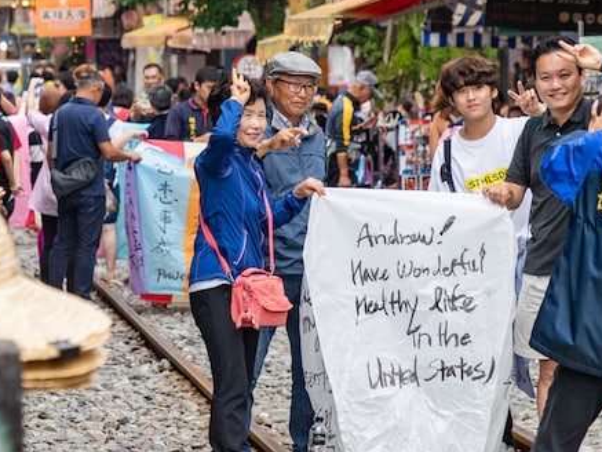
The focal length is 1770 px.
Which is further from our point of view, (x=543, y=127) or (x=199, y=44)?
(x=199, y=44)

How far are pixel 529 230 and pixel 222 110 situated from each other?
1.78 metres

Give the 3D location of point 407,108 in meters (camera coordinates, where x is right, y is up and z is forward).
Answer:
(1.29, 1.43, 21.60)

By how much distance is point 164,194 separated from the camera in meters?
15.1

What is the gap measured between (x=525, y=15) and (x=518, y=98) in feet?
24.9

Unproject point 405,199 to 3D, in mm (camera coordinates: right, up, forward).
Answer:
(501, 129, 8520)

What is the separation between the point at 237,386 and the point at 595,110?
236 centimetres

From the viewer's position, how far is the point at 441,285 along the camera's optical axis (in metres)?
8.59

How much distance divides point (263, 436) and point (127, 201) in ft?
19.0

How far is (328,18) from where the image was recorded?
19.1 meters

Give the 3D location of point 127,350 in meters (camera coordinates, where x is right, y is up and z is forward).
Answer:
(-1.40, -1.01, 14.25)

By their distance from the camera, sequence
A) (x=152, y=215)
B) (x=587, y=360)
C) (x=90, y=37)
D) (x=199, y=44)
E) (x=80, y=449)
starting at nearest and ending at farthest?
(x=587, y=360) → (x=80, y=449) → (x=152, y=215) → (x=199, y=44) → (x=90, y=37)

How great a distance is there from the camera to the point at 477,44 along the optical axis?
63.6 ft

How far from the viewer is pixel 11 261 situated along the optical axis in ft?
12.4

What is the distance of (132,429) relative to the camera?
1096 cm

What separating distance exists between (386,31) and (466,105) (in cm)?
1772

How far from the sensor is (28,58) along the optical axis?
205 ft

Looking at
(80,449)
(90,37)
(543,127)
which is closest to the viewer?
(543,127)

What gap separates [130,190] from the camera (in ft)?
50.8

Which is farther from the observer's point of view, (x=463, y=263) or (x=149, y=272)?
(x=149, y=272)

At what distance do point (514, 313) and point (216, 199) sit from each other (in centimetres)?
163

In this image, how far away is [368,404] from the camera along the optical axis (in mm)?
8522

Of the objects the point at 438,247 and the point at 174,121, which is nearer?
the point at 438,247
